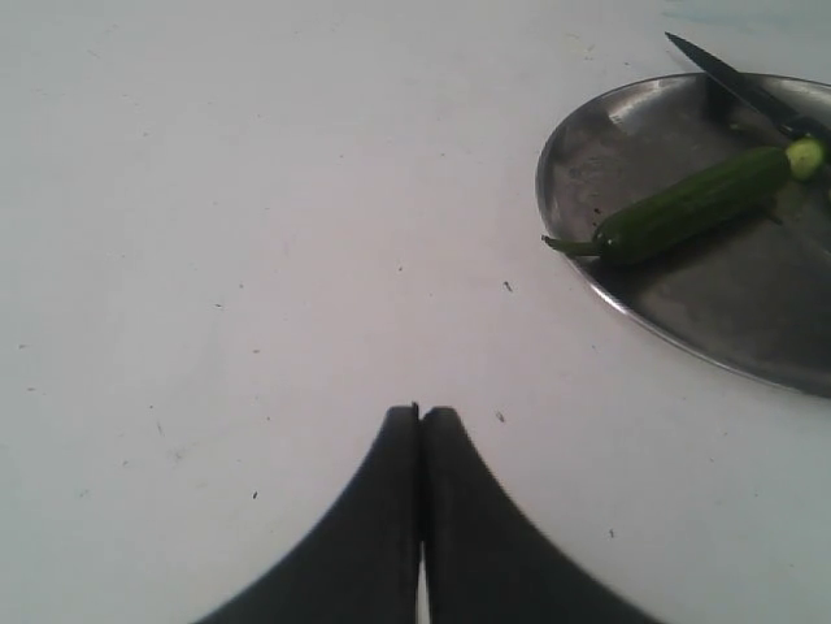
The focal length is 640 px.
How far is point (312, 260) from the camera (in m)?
0.348
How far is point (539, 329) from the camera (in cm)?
30.7
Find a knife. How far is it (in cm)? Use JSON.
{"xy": [795, 124], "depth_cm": 39.7}
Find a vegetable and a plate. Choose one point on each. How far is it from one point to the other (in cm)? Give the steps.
Vegetable: at (722, 191), depth ≈ 34.1 cm
Plate: at (740, 295), depth ≈ 31.7 cm
Difference across the image ≈ 5.4 cm
Depth difference = 34.1 − 31.7 = 2.4 cm
Distance = √(difference across the image² + depth difference²) = √(5.4² + 2.4²) = 5.9 cm
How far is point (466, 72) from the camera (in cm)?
51.6
